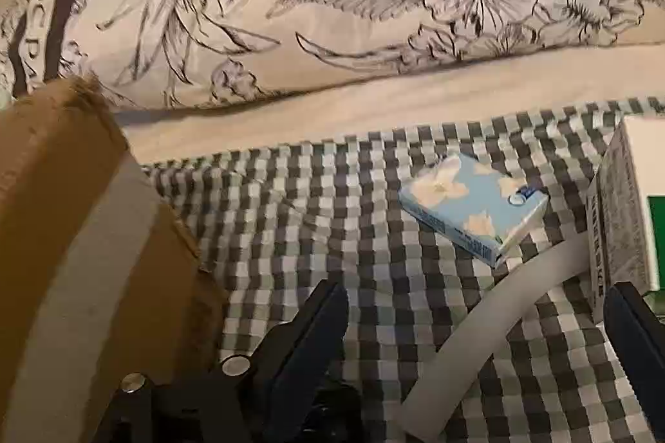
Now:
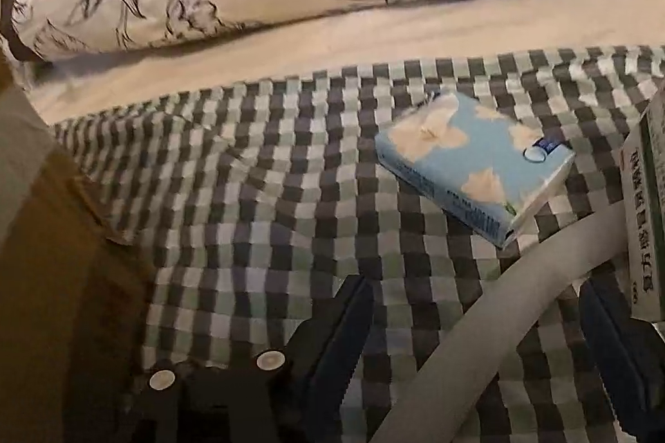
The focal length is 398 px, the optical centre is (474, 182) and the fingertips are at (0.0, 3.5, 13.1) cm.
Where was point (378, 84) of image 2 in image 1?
[398, 146]
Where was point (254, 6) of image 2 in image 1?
[288, 77]
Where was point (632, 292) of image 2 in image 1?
[592, 298]
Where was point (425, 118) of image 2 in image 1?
[436, 175]
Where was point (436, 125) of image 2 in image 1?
[445, 181]
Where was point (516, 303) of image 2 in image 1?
[505, 306]
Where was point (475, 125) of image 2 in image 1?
[473, 179]
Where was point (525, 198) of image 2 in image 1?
[509, 231]
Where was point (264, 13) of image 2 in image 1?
[297, 82]
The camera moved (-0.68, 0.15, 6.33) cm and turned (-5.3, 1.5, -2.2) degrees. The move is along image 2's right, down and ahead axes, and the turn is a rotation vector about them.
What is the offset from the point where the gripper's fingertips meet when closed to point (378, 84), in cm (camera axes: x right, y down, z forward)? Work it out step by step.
In image 1: (398, 146)
Lens distortion: too large to triangulate
Estimated depth ≈ 21.9 cm
Right of the camera ≈ -5.5 cm
Down from the camera ≈ -5.6 cm
From the fingertips = (right, down, depth) − fingertips = (-5.5, -5.6, 21.9) − (0.0, 3.5, 13.1) = (-5.5, -9.1, 8.8) cm
Would closing now pinch that exact spot? no
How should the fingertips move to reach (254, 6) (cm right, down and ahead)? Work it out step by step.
In image 1: (288, 77)
Lens distortion: too large to triangulate
Estimated depth ≈ 24.1 cm
Right of the camera ≈ -16.2 cm
Down from the camera ≈ -13.0 cm
From the fingertips = (right, down, depth) − fingertips = (-16.2, -13.0, 24.1) − (0.0, 3.5, 13.1) = (-16.2, -16.5, 11.0) cm
Would closing now pinch that exact spot? no
